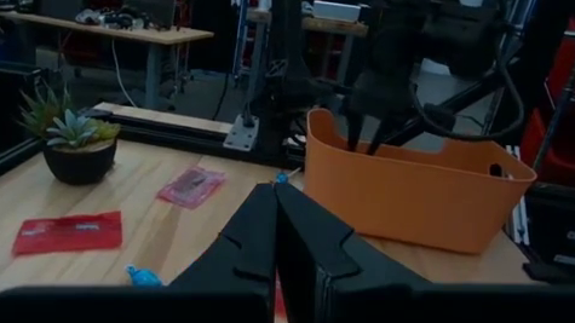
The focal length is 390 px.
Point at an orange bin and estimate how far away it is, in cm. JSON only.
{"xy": [412, 197], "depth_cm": 47.0}
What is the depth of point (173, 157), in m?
0.674
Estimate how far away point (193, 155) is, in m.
0.687
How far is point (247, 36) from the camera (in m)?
3.440
